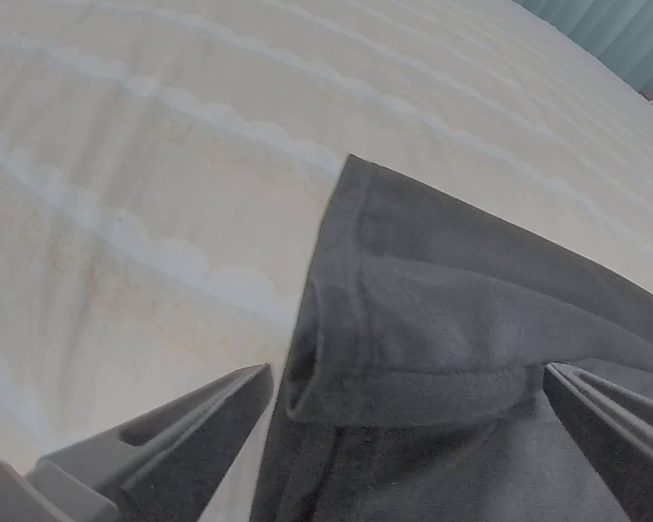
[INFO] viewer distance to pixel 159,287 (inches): 4.2
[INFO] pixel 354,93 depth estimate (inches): 6.9
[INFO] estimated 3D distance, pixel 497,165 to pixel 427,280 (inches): 4.8
